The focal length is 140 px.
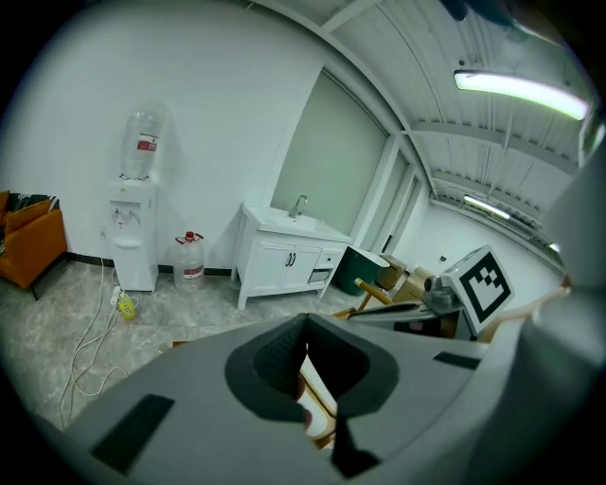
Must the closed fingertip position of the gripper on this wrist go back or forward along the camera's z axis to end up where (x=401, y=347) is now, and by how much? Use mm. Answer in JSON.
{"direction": "back", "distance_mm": 55}

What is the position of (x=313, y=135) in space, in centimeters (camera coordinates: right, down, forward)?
(11.9, -115.6, 130.1)

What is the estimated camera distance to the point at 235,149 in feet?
3.182

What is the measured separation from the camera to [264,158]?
3.680 ft

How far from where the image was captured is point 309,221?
1552 millimetres

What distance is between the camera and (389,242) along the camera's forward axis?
129.21 inches

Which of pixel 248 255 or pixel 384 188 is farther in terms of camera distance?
pixel 384 188

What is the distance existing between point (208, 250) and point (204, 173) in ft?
2.269

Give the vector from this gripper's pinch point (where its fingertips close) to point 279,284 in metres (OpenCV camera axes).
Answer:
(-0.208, 0.299, 1.105)

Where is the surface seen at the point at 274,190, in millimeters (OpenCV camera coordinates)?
(-272, -513, 1300)

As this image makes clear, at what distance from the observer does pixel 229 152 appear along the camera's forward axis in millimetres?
963

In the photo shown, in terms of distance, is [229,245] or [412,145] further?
[412,145]

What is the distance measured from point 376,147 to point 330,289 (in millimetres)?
2245

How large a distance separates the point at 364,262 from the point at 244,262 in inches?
53.07

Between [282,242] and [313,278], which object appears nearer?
[282,242]

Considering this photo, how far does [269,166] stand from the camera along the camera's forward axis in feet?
3.850

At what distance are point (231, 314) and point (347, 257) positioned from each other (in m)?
1.464

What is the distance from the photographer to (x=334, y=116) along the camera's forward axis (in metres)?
1.285

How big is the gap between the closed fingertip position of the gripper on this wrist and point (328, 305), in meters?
1.616

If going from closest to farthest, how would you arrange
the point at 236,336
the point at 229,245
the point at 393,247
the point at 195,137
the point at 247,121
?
the point at 236,336, the point at 195,137, the point at 247,121, the point at 229,245, the point at 393,247

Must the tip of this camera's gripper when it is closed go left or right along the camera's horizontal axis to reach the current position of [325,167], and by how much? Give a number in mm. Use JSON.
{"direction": "right", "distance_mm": 256}

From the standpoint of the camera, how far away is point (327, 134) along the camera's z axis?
136.3 centimetres

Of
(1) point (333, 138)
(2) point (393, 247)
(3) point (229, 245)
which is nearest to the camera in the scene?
(3) point (229, 245)

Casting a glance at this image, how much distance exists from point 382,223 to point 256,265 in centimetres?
271.9

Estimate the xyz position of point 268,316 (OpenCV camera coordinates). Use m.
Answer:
(-0.299, 0.634, 1.154)

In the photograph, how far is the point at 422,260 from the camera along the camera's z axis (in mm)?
3530

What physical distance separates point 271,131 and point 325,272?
144.2 cm
